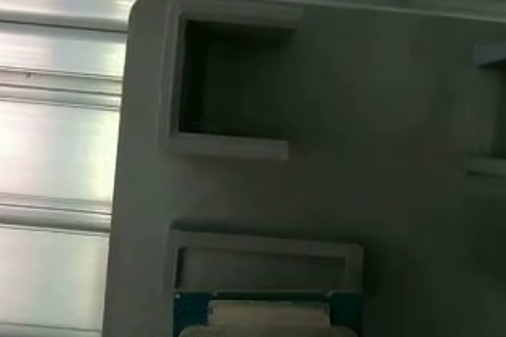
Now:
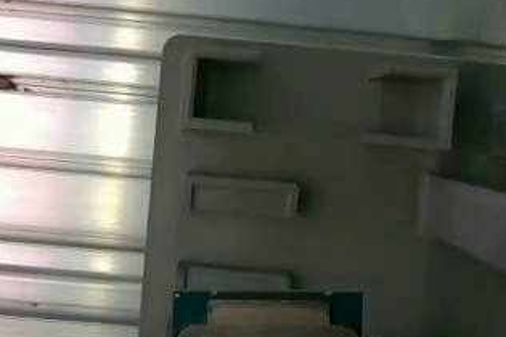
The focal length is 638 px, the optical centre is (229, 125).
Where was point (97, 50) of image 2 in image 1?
[24, 18]
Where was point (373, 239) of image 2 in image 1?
[486, 334]
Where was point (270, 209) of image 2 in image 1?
[318, 289]
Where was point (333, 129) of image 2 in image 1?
[420, 150]
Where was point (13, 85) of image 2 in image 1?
out of view
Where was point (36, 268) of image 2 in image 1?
out of view
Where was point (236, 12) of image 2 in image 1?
out of view
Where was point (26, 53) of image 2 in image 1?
out of view
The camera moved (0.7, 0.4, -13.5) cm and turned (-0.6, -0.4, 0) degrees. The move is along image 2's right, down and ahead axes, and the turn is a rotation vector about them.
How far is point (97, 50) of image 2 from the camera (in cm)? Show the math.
In image 1: (24, 18)
Lens distortion: small
With the camera's turn undone = (24, 18) rotated by (0.6, 0.4, 0) degrees = (29, 11)
Parallax in x = 29 - 97 = -68 px
Pixels from centre = 29 - 229 = -200 px
Depth = (focal length * move right - pixels from centre * move ahead) / parallax = (638 * 0.7 - (-200) * (-13.5)) / (-68) = (446.6 - 2700) / (-68) = -2253.4 / (-68) = 33.1 cm
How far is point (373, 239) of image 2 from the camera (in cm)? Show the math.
In image 1: (486, 334)
Lens distortion: small
With the camera's turn undone = (486, 334) rotated by (0.6, 0.4, 0) degrees = (490, 327)
Parallax in x = 490 - 373 = 117 px
Pixels from centre = 490 - 229 = 261 px
Depth = (focal length * move right - pixels from centre * move ahead) / parallax = (638 * 0.7 - 261 * (-13.5)) / 117 = (446.6 - (-3523.5)) / 117 = 3970.1 / 117 = 33.9 cm
